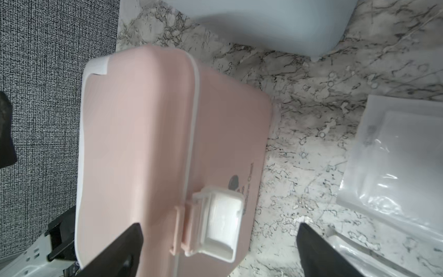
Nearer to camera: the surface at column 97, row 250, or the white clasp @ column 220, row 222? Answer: the white clasp @ column 220, row 222
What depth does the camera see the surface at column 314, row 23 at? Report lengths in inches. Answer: 5.0 inches
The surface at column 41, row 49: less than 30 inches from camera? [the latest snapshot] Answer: yes
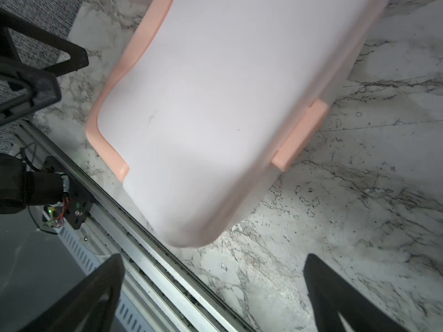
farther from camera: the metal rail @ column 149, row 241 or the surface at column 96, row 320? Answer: the metal rail @ column 149, row 241
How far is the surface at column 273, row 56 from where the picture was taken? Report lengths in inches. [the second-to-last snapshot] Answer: 8.4 inches
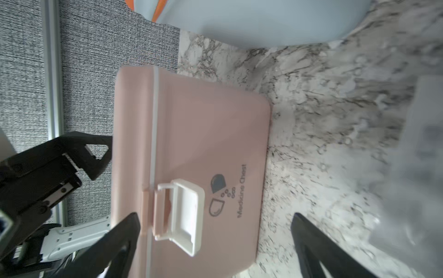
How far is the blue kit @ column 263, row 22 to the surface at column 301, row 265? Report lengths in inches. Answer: 5.9 inches
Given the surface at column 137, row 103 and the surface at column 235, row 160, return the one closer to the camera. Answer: the surface at column 137, row 103
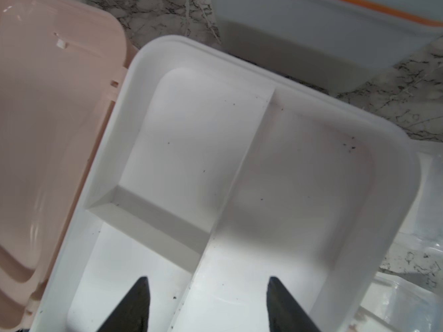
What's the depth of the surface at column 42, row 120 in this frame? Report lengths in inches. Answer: 7.0 inches
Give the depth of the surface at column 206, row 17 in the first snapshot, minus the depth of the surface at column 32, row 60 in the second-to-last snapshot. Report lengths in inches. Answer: -12.5 inches
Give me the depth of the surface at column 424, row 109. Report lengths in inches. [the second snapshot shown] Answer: 8.1 inches
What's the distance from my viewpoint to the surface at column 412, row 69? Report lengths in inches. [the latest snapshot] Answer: 9.2 inches
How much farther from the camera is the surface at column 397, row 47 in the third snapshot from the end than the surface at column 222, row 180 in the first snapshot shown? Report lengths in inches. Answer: 2.7 inches
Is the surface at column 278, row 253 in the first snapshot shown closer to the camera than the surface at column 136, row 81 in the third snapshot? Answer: no
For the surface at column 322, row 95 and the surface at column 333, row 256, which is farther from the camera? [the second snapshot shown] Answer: the surface at column 333, row 256
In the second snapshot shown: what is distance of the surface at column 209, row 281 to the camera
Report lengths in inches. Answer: 10.4 inches
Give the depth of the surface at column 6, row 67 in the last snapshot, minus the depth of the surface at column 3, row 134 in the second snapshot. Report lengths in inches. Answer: -13.3 inches
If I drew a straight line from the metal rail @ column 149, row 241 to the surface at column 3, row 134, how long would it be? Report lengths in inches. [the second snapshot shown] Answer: 23.5 inches
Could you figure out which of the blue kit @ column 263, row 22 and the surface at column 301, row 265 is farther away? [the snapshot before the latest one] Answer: the blue kit @ column 263, row 22
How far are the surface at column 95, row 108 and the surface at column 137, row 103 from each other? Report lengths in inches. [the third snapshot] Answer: 24.3 inches
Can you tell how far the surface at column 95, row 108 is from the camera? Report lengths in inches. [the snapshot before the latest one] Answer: 22.9 inches
